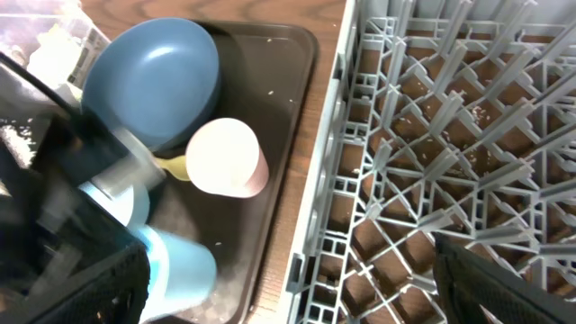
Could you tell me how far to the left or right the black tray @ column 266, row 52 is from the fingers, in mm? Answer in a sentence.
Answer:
With respect to the gripper tips, the lateral displacement of the black tray @ column 266, row 52 is 29 millimetres to the left.
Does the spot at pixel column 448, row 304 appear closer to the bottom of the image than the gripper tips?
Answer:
Yes.
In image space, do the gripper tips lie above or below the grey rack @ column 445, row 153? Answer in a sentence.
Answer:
The gripper tips appear below the grey rack @ column 445, row 153 in the picture.
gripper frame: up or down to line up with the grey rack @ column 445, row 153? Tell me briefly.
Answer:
Move the gripper down.
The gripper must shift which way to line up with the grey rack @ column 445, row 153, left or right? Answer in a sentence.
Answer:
Relative to my fingers, the grey rack @ column 445, row 153 is on my right.
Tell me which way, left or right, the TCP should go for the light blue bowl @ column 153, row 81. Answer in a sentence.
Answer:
To center on the light blue bowl @ column 153, row 81, the arm must translate left.
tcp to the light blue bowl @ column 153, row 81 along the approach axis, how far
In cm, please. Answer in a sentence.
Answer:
Along the tool axis, the light blue bowl @ column 153, row 81 sits beyond the tool tip by 37 centimetres.
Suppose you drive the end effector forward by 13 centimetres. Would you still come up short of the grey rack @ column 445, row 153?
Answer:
Yes
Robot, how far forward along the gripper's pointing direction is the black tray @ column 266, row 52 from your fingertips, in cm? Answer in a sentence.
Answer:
Measured along the approach axis, the fingertips are short of the black tray @ column 266, row 52 by 37 centimetres.
